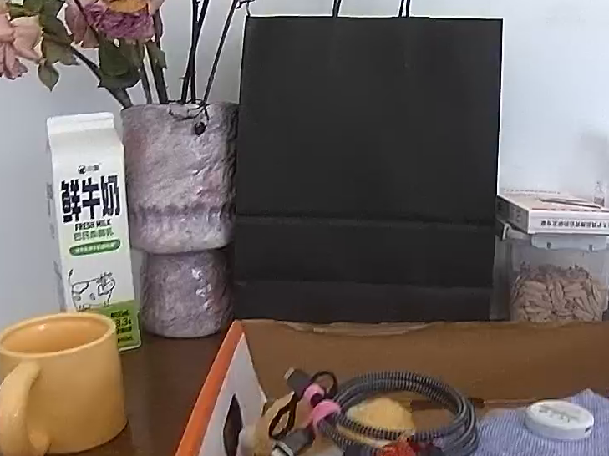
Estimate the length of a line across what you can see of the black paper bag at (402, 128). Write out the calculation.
Real size ≈ 24.8 cm
Edges: (240, 122), (498, 132)
Size in pixels = √((498 − 240)² + (132 − 122)²) = 258 px
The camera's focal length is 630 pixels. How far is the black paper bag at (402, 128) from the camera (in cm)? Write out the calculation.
Depth = focal length × real size ÷ size in pixels = 630 × 24.8 ÷ 258 = 60.6 cm
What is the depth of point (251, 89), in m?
0.566
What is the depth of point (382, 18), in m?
0.555
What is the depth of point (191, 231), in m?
0.590
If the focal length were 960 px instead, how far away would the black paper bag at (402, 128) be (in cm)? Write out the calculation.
Depth = focal length × real size ÷ size in pixels = 960 × 24.8 ÷ 258 = 92.3 cm
